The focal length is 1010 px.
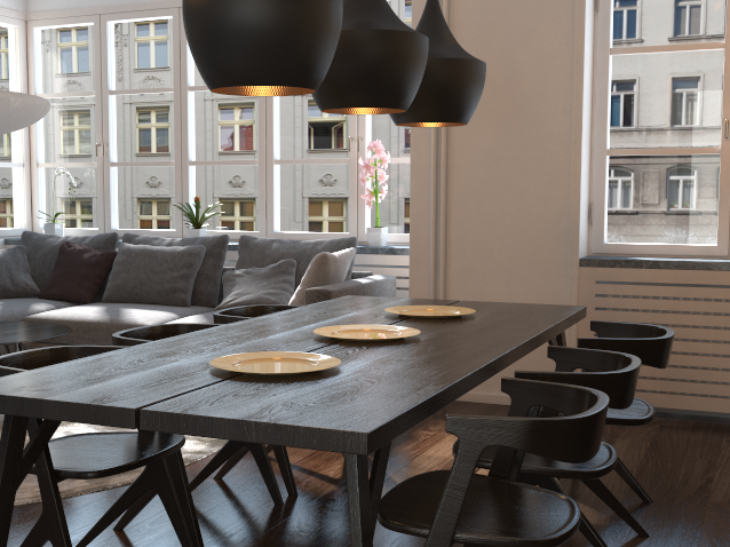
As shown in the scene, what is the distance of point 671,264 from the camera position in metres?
5.19

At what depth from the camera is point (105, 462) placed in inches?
108

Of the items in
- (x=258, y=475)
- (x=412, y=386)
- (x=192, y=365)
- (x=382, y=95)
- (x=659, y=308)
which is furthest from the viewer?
(x=659, y=308)

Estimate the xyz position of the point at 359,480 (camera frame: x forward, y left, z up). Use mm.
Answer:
(2126, 11, -436)

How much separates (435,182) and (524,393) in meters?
3.08

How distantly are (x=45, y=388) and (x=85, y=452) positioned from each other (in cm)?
54

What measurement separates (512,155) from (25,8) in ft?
14.2

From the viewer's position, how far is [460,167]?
5.56 m

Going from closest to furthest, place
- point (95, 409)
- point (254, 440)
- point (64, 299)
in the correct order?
point (254, 440)
point (95, 409)
point (64, 299)

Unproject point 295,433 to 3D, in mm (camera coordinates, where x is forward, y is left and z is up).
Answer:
(2046, 141, -325)

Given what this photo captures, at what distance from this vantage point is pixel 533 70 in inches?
212

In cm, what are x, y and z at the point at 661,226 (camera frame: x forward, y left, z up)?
(5430, -1565, 249)

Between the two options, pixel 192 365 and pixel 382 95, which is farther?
pixel 382 95

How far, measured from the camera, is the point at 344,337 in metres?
3.32

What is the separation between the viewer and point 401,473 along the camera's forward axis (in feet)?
13.7

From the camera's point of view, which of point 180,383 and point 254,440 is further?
point 180,383

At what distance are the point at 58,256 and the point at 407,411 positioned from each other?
5.16m

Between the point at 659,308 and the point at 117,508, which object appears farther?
the point at 659,308

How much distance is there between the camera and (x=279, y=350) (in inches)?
119

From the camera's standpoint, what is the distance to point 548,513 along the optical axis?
2418 mm

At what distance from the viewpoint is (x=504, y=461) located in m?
2.67

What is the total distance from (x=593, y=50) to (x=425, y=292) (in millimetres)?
1578

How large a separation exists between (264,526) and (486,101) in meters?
2.88
